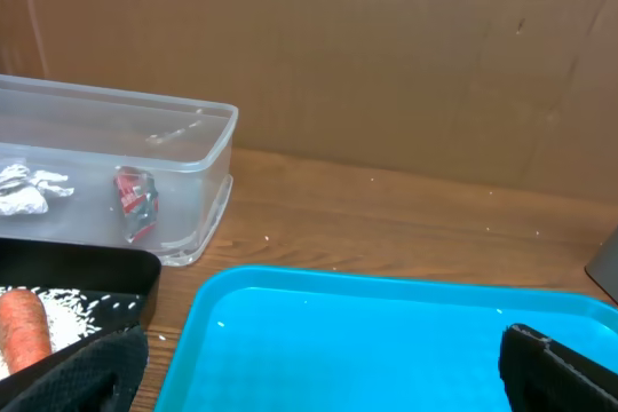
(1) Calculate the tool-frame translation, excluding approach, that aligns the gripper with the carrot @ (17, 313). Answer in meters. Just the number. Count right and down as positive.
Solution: [-0.204, 0.099]
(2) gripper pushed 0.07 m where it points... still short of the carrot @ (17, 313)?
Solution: Yes.
